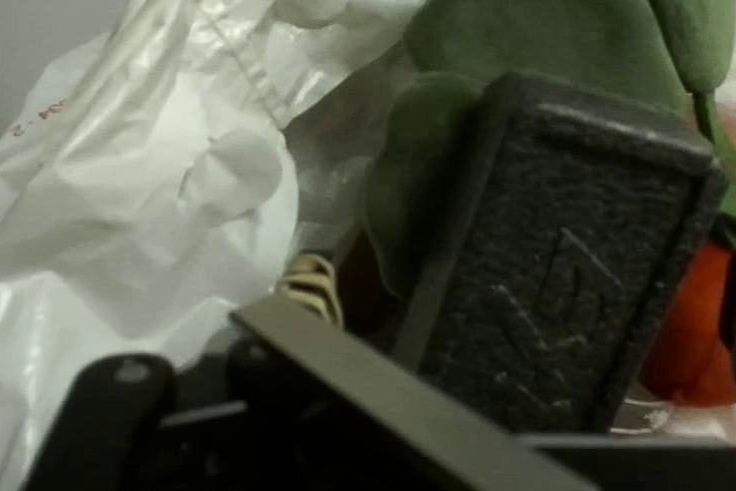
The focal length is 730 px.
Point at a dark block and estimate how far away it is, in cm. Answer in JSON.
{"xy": [591, 184], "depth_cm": 14.7}
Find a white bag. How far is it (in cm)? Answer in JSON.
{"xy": [234, 61], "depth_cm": 19.8}
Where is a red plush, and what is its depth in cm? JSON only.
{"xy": [689, 380], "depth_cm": 20.9}
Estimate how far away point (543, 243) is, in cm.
15.1
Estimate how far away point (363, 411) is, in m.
0.09
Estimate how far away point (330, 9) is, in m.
0.21
